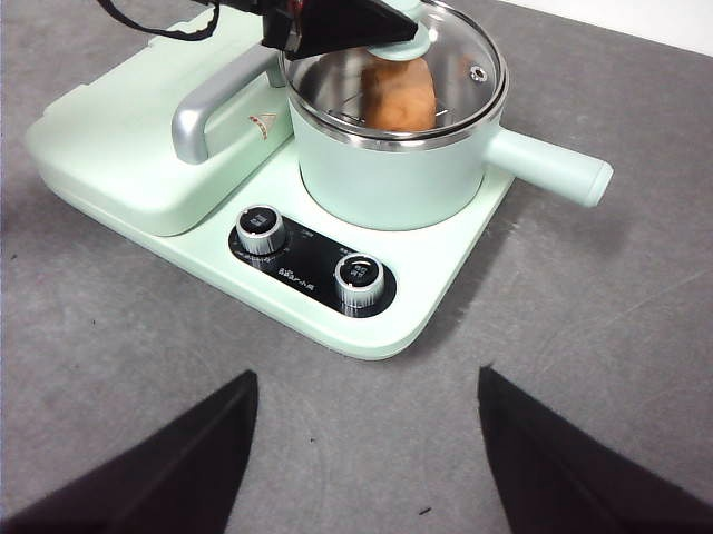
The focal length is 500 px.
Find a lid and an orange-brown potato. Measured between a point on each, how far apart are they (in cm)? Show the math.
Lid: pixel (368, 95), depth ≈ 36.8 cm
Orange-brown potato: pixel (399, 97), depth ≈ 34.8 cm
Gap in the image plane ≈ 2.3 cm
Depth gap = 36.8 - 34.8 = 2.0 cm
Distance = √(gap in the image plane² + depth gap²) = √(2.3² + 2.0²) = 3.0 cm
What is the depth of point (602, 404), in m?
0.356
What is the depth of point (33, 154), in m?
0.391
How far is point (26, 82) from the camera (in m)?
0.583
